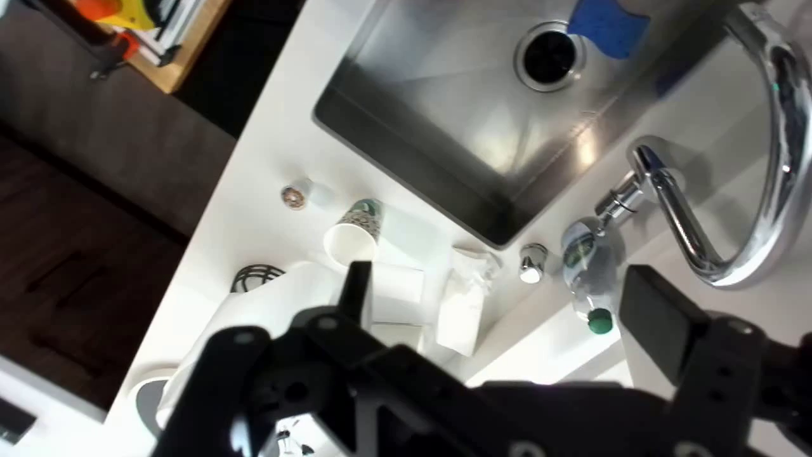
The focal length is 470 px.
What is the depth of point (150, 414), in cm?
130.9
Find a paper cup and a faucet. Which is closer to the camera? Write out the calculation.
Paper cup: at (351, 237), depth ≈ 78.0 cm
Faucet: at (616, 205), depth ≈ 68.8 cm
Depths: 68.8 < 78.0
Closer to the camera: faucet
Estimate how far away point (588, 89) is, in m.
0.827
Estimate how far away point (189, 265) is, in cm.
100.0
